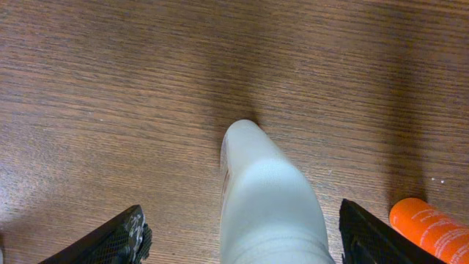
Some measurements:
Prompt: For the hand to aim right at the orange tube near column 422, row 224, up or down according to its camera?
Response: Shift down, then it points at the orange tube near column 422, row 224.

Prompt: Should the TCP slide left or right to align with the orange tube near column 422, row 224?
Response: Right!

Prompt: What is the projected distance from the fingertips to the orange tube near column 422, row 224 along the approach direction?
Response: Approx. 0.035 meters.

